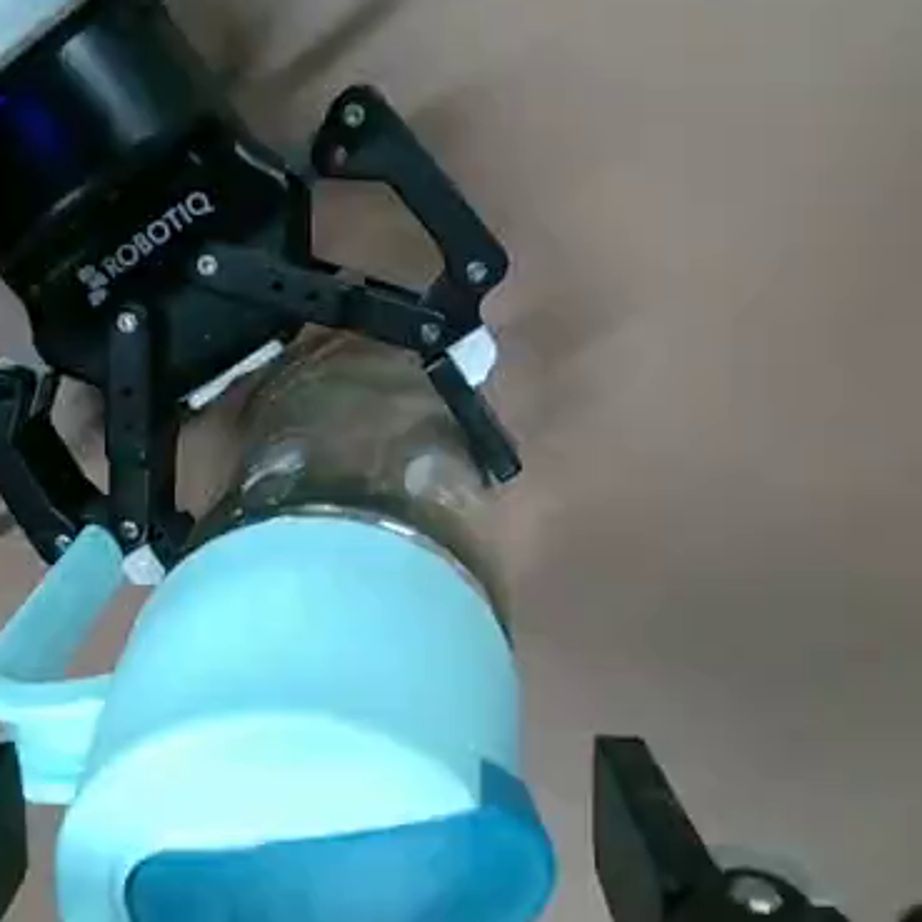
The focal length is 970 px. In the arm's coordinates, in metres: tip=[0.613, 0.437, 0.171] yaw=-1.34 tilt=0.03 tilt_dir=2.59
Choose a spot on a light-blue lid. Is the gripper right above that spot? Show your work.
Light-blue lid: at (291, 805)
Going straight down, the gripper lands at: (314, 748)
Error right in the image ≈ 0.000 m
Error up in the image ≈ 0.010 m (as if seen from straight overhead; perspective puts the point's pixel below the landing spot)
Image right, in the arm's axes = (cos(yaw), sin(yaw)) = (cos(-1.34), sin(-1.34)) = (0.229, -0.973)
Image up, in the arm's axes = (-sin(yaw), cos(yaw)) = (0.973, 0.229)
Move = error right × image right + error up × image up = 0.000 × (0.229, -0.973) + 0.010 × (0.973, 0.229) = (0.010, 0.002) m
Goal = tip + move = (0.613, 0.437) + (0.010, 0.002) = (0.623, 0.439) m
Distance to move = √(0.010² + 0.002²) = 0.010 m
Lined up (within 0.02 m)? 0.010 < 0.02, so yes
